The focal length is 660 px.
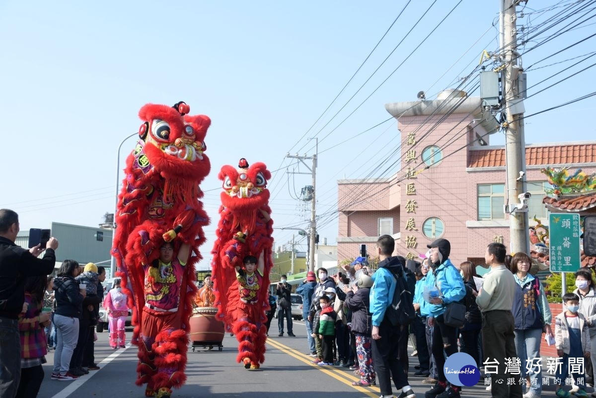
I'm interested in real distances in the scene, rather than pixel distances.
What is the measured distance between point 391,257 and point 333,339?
15.6 ft

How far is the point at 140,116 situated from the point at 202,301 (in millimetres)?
7150

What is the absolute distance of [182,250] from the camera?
846 cm

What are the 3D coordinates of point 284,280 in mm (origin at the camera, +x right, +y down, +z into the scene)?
(-434, 2594, 21109)

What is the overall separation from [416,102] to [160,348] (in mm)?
29230

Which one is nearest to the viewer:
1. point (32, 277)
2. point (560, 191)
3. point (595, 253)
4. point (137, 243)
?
point (32, 277)

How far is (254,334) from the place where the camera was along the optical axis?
1122 cm

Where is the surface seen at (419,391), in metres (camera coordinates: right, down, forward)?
(1.64, 2.60, 8.99)

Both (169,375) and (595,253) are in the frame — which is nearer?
(169,375)

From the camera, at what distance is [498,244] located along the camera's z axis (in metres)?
7.68

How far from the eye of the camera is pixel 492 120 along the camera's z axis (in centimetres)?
3334

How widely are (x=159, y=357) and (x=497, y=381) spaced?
12.9 feet

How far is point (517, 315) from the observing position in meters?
8.48

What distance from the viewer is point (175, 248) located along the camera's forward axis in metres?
8.46

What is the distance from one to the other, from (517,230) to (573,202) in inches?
169

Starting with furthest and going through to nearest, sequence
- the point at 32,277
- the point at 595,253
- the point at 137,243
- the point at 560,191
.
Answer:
1. the point at 560,191
2. the point at 595,253
3. the point at 137,243
4. the point at 32,277

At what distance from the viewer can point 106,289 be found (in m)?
25.1

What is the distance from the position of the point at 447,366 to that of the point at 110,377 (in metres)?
5.29

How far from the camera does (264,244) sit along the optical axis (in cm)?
1194

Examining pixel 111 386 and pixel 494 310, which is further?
pixel 111 386

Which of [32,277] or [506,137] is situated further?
[506,137]

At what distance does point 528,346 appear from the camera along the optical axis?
858 centimetres

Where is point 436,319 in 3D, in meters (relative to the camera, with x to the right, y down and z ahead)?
(1.67, 1.45, 7.98)
